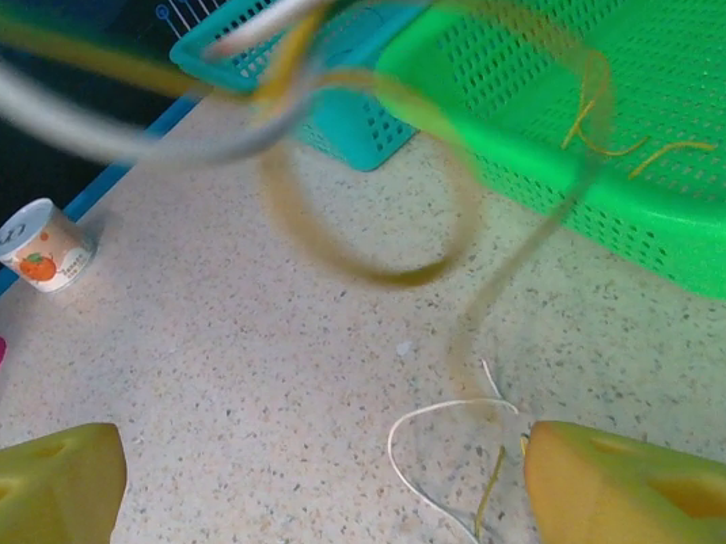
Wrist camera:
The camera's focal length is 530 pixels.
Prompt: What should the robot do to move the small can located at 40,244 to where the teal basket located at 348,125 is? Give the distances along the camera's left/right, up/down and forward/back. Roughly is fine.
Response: right: 28 centimeters, up: 8 centimeters, back: 12 centimeters

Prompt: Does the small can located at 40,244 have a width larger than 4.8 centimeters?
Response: yes

